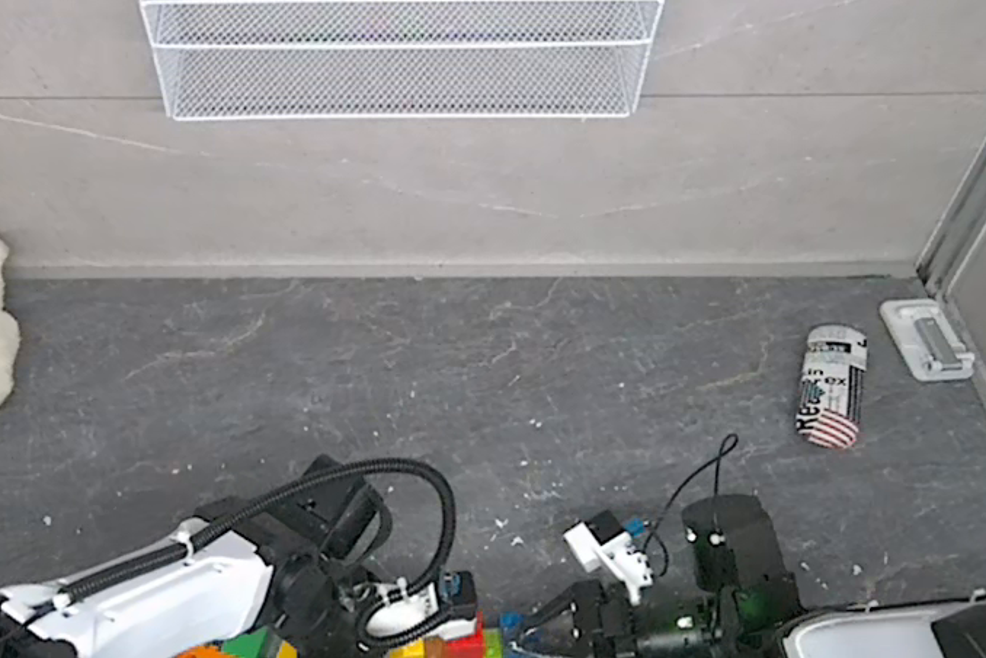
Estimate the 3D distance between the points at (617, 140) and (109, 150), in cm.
54.5
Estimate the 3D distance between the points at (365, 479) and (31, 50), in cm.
58.5
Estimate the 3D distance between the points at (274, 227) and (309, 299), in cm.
9.5
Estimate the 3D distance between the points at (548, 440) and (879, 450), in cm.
33.5
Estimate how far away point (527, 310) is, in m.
1.202
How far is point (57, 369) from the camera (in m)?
1.150
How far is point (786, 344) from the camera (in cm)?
116.9
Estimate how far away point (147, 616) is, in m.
0.556
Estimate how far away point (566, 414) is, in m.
1.111
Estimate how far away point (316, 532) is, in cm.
73.2
